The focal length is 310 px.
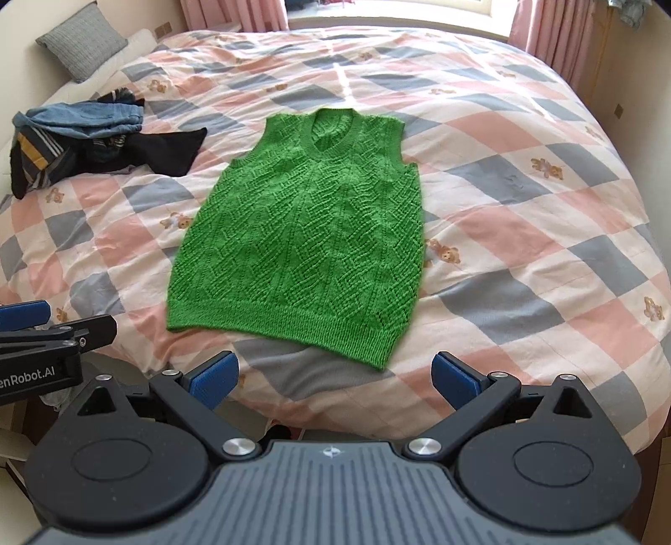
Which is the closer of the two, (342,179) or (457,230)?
(457,230)

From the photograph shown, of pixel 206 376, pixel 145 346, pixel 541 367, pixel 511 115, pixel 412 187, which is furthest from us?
pixel 511 115

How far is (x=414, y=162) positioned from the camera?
0.547 m

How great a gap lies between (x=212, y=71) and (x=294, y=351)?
1088 millimetres

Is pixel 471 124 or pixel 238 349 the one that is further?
pixel 471 124

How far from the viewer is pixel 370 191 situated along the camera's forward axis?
53.7cm

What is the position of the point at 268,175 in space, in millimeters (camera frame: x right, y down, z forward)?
(-128, -211, 574)

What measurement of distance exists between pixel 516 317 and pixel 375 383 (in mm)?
227

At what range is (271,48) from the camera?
0.963 metres

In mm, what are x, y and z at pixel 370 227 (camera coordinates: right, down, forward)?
(56, -90, 488)

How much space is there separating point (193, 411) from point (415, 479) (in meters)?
0.055

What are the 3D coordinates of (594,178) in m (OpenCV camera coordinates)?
(0.606, -0.247, 0.511)

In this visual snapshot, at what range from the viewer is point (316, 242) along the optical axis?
0.480 metres

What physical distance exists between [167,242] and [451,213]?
51.1 cm

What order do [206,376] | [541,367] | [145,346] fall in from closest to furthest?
1. [206,376]
2. [541,367]
3. [145,346]

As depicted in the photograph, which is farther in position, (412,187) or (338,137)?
(338,137)

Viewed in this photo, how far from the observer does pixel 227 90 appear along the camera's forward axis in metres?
0.831

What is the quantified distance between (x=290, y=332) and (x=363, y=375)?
11.1 centimetres

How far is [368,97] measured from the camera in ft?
2.398

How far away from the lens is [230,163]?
0.612 m

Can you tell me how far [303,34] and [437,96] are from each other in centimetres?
77.9

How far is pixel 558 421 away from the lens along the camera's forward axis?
0.186ft

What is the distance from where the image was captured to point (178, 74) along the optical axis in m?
0.840
